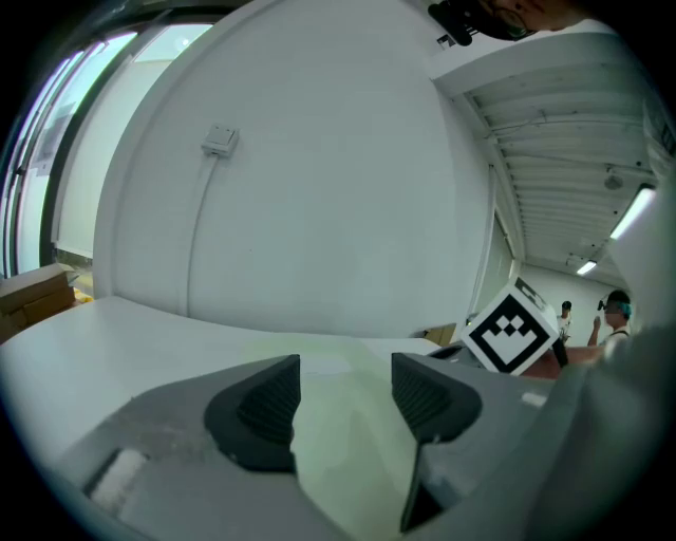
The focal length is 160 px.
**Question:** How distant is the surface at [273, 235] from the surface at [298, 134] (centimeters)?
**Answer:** Estimated: 33.6 cm.

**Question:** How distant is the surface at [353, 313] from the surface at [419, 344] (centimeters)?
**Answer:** Estimated: 29.5 cm.

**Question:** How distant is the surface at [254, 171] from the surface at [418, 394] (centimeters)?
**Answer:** Estimated: 55.5 cm.

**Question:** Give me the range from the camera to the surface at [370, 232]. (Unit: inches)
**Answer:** Its depth is about 23.2 in.

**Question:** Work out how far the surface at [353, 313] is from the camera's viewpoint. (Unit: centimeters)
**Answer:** I'd estimate 61.9 cm.

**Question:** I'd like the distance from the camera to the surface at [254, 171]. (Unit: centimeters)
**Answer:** 37.7 cm.

